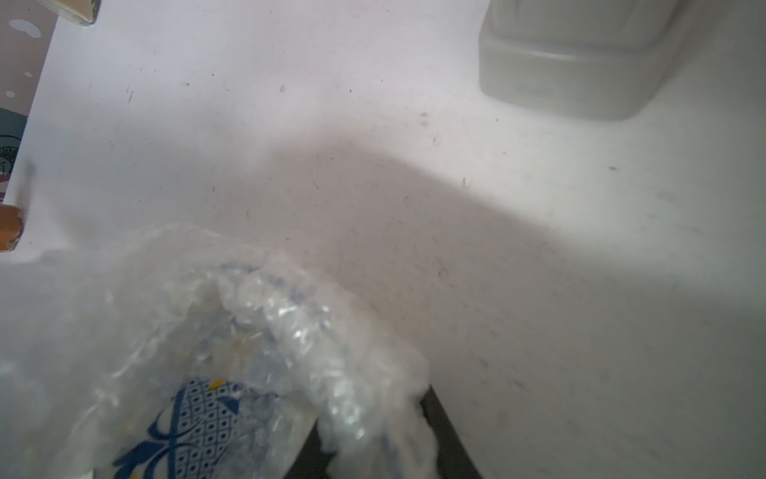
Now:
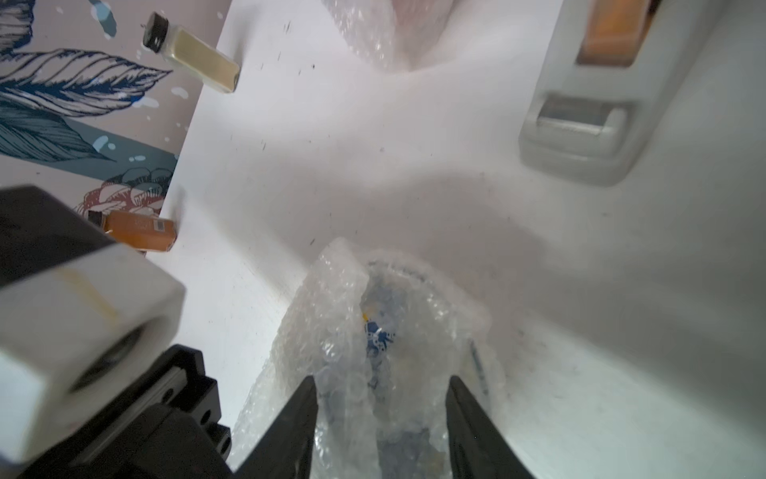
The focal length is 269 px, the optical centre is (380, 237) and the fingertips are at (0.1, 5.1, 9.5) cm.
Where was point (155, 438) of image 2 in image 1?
out of view
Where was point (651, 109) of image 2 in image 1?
out of view
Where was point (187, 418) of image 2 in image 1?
out of view
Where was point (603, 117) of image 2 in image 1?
out of view
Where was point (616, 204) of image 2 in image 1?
[638, 152]
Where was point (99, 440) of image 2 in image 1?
out of view
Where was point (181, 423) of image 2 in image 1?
out of view
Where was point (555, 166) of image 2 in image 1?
[533, 88]
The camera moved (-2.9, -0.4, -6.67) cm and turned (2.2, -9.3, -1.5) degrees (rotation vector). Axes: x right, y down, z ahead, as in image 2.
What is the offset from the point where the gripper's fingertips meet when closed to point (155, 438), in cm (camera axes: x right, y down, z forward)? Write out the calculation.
Same point in image 1: out of view, so can't triangulate
Estimated depth ≈ 9.6 cm
Right of the camera ≈ -8.0 cm
Down from the camera ≈ 6.7 cm
From the fingertips = (right, down, depth) − fingertips = (-8.0, 6.7, 9.6) − (0.1, 5.1, 9.5) = (-8.1, 1.6, 0.1) cm
Between the fingers? no
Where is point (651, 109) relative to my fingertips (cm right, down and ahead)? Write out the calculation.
Same point in image 1: out of view, so can't triangulate
Estimated depth ≈ 11.4 cm
Right of the camera ≈ 11.5 cm
Down from the camera ≈ -5.1 cm
From the fingertips = (right, down, depth) − fingertips = (11.5, -5.1, 11.4) − (0.1, 5.1, 9.5) = (11.4, -10.2, 1.9) cm
Between the fingers? no
